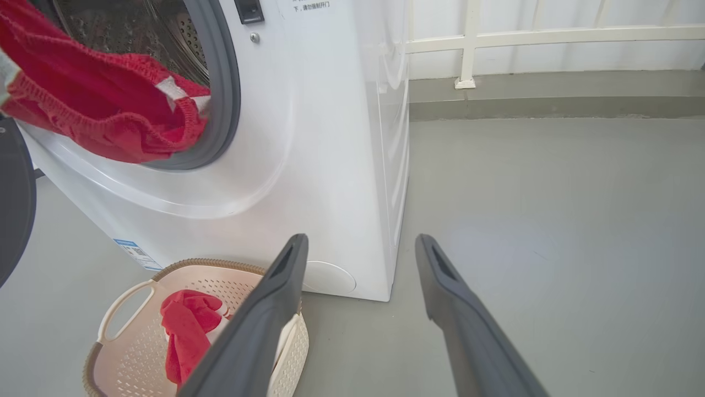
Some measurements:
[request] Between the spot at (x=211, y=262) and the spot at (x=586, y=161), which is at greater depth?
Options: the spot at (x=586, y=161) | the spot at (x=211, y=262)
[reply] the spot at (x=586, y=161)
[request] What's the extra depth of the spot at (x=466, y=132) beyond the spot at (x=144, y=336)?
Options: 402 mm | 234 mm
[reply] 402 mm
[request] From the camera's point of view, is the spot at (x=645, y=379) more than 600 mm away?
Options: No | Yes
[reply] No
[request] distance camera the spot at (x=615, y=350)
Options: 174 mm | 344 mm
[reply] 344 mm
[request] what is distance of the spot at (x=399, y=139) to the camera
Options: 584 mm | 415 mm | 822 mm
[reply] 415 mm
